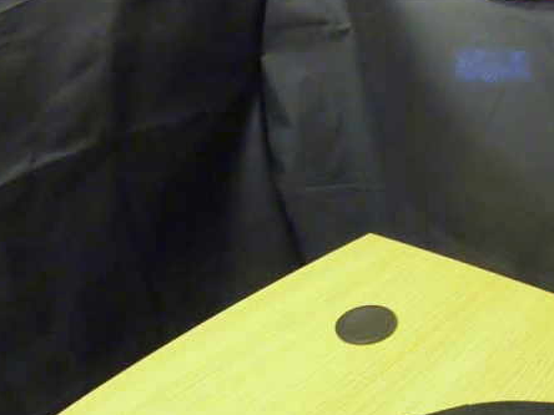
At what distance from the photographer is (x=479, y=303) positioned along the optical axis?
1.006ft

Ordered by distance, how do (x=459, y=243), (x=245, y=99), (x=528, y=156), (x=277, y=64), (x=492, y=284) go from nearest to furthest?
(x=492, y=284)
(x=528, y=156)
(x=459, y=243)
(x=277, y=64)
(x=245, y=99)

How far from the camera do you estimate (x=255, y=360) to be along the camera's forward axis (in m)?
0.301

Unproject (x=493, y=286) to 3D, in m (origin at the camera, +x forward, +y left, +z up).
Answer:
(0.331, -0.196, -0.075)

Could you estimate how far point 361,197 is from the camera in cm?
63.3

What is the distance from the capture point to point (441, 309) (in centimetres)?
30.9

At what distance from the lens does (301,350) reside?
0.298m

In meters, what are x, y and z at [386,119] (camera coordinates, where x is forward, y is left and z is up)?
(0.556, -0.138, 0.144)

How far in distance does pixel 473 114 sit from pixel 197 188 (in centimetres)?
46.0

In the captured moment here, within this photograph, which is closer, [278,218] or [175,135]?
[175,135]

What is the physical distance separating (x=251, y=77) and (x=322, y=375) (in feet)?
2.021

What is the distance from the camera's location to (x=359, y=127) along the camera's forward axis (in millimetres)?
599

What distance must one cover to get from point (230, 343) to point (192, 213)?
0.417 meters

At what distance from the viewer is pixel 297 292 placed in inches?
15.47

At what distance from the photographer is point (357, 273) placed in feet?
1.331

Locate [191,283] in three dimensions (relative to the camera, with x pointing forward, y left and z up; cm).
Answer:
(72.7, 15.6, -14.0)

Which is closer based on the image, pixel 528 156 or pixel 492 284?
pixel 492 284

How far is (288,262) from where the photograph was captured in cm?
83.3

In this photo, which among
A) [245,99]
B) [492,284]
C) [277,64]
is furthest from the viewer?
[245,99]

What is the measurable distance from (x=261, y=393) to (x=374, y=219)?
1.355 feet

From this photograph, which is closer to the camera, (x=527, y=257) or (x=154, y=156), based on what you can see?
(x=527, y=257)

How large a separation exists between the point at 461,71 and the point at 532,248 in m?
0.255

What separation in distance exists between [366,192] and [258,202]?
237mm
